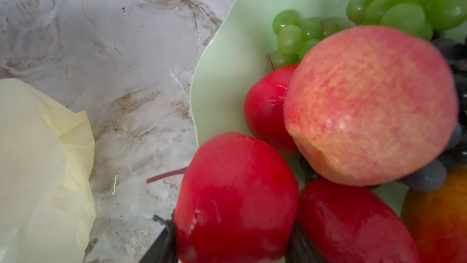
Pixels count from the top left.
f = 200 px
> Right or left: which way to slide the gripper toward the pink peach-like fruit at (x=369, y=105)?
Right
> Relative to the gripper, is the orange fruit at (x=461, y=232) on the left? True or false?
False
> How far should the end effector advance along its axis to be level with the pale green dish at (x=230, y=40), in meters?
Approx. 0.083m
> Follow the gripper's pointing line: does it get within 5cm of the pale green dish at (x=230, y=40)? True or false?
False
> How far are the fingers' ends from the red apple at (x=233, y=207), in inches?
Approx. 1.1in
